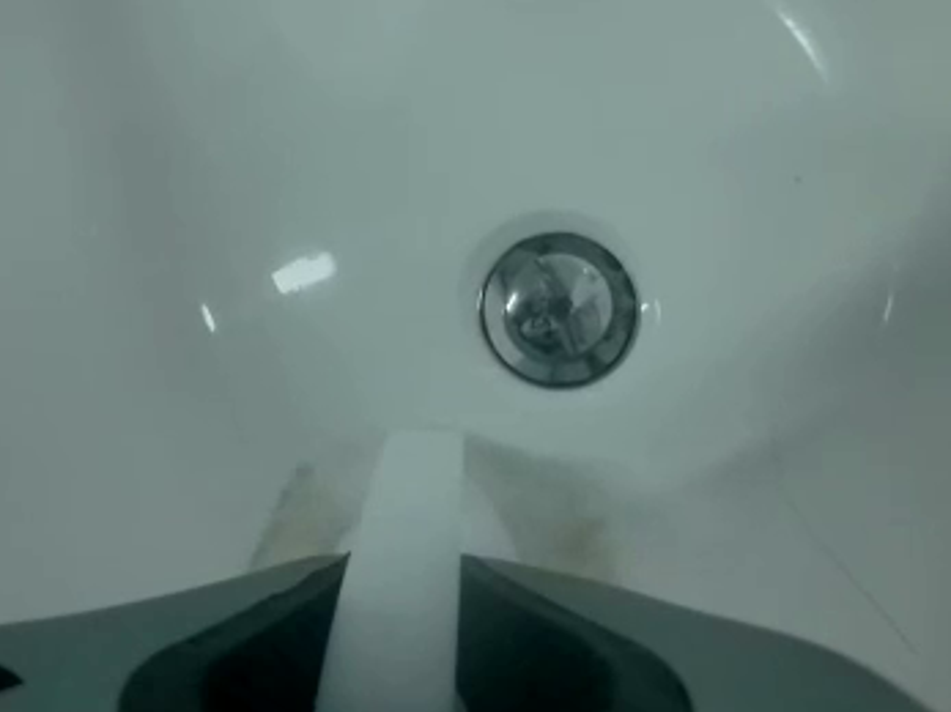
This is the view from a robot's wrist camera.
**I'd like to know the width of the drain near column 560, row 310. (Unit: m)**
Probably around 0.068 metres.

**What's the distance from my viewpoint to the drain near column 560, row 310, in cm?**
The camera is 17.4 centimetres from the drain near column 560, row 310.

